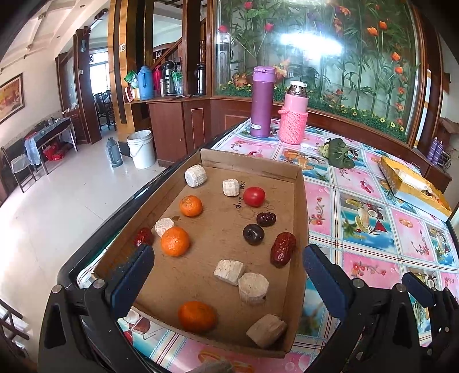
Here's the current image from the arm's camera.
Width across the tomato at [254, 194], please.
Options: 57mm | 33mm
Answer:
33mm
Tell me which of the cardboard tray at [175, 281] and the tomato at [254, 194] sits nearer to the lens.
Options: the tomato | the cardboard tray
Answer:
the cardboard tray
